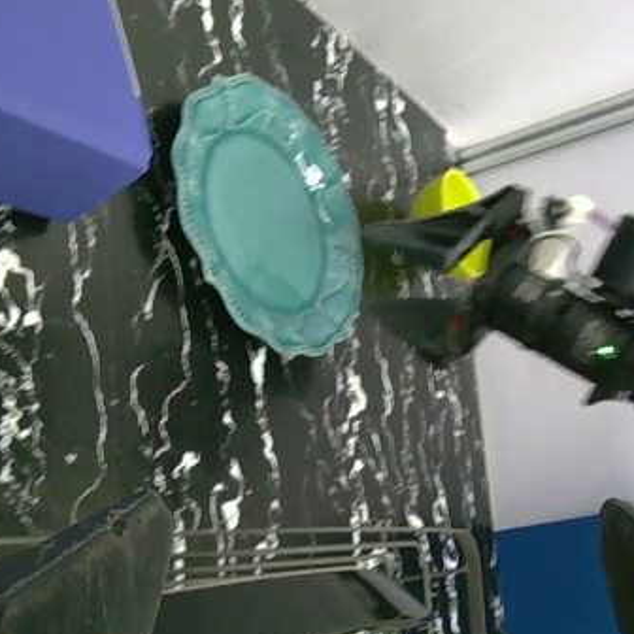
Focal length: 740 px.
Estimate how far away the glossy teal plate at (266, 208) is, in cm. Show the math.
Actual size ≈ 19.9 cm
Edges: (209, 84), (330, 348)
Size in the image = √((330 - 209)² + (348 - 84)²) = 290 px
Depth = focal length · actual size / size in the image = 740 · 19.9 / 290 = 50.8 cm
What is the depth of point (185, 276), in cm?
47.2
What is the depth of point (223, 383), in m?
0.487
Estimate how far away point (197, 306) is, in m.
0.477
